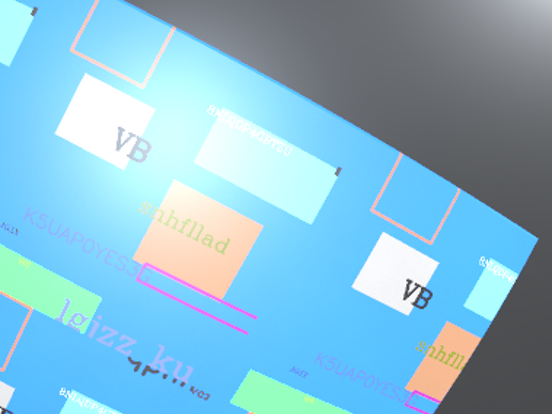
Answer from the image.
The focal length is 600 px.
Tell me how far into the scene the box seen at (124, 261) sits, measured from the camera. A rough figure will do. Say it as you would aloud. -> one hundred sixty-three millimetres
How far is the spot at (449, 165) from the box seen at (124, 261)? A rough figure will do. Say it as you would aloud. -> one hundred sixty-four millimetres
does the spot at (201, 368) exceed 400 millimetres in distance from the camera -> no
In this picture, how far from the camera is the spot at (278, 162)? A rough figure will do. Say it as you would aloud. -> one hundred sixty-five millimetres
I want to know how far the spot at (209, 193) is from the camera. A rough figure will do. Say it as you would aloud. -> one hundred sixty-three millimetres
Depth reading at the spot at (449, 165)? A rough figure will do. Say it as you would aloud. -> two hundred sixty-eight millimetres
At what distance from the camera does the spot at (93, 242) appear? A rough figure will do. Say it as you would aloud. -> one hundred sixty-one millimetres
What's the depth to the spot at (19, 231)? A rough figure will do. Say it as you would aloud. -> one hundred fifty-seven millimetres
